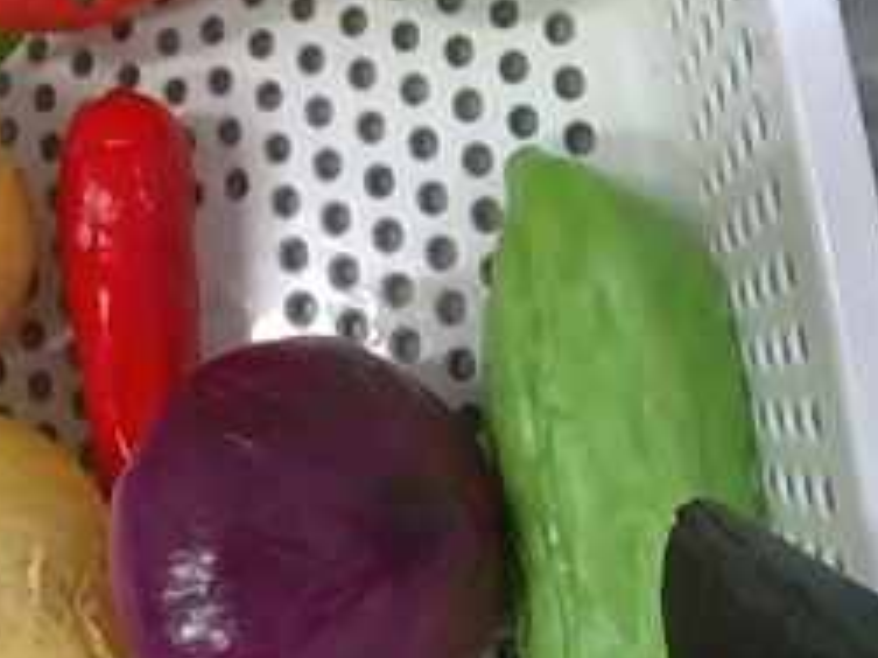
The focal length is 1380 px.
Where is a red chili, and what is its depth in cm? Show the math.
Location: (127, 155)
Edge pixels: (63, 288), (196, 284)
Size in the image = √((196 − 63)² + (288 − 284)²) = 133 px
Actual size ≈ 2.7 cm
Distance from the camera = focal length × actual size / size in the image = 1380 × 2.7 / 133 = 28.0 cm
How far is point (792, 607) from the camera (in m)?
0.109
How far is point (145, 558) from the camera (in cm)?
23.2
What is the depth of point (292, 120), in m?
0.301
